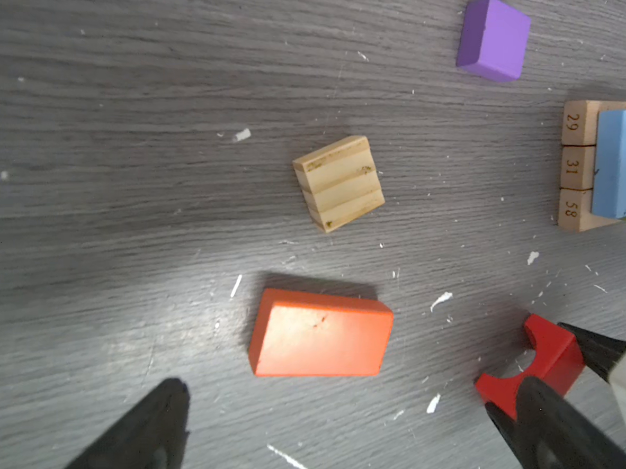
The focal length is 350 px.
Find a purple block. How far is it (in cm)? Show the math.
Pixel: (492, 39)
Endpoints: (461, 32), (526, 44)
Size in the image = √((526 - 461)² + (44 - 32)²) = 66 px
Actual size ≈ 3.3 cm
Distance = focal length · actual size / size in the image = 350 · 3.3 / 66 = 17.5 cm
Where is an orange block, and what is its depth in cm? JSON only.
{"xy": [321, 334], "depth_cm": 15.1}
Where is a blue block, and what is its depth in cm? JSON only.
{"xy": [622, 163], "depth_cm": 20.7}
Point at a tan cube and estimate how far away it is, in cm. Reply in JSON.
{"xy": [337, 183], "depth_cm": 14.4}
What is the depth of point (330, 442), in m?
0.179
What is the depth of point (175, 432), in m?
0.090
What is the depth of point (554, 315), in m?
0.249
